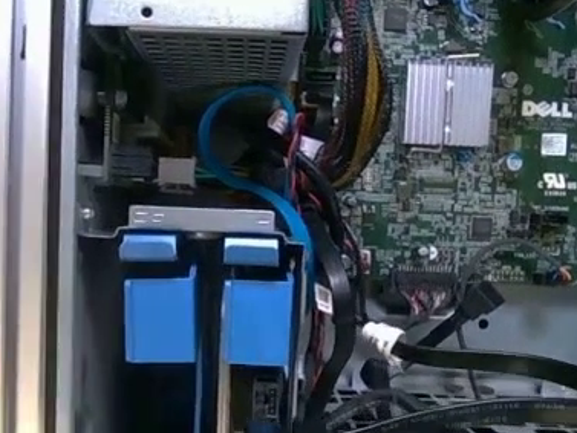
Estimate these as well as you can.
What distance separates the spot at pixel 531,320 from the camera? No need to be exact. About 343 millimeters from the camera.
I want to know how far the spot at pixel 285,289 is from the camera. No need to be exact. I'd estimate 183 millimeters.
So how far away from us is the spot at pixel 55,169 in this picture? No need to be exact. Close to 166 millimeters.
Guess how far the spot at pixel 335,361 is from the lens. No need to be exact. I'd say 224 millimeters.
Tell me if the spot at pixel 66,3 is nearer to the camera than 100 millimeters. No
